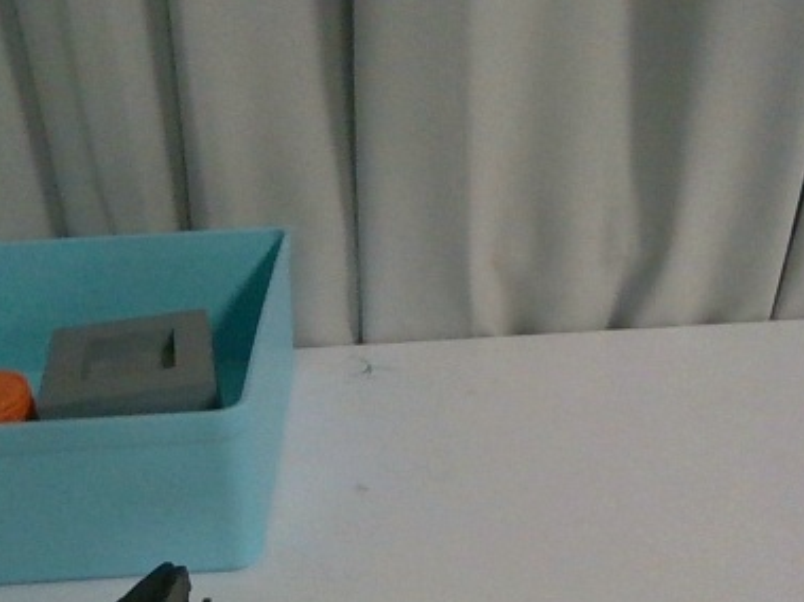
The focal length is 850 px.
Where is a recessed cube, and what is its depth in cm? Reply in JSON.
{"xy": [136, 365], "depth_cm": 46.3}
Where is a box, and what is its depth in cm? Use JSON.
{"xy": [109, 497], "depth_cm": 39.7}
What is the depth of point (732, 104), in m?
0.555
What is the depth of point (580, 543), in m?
0.446
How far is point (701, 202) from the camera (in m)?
0.592
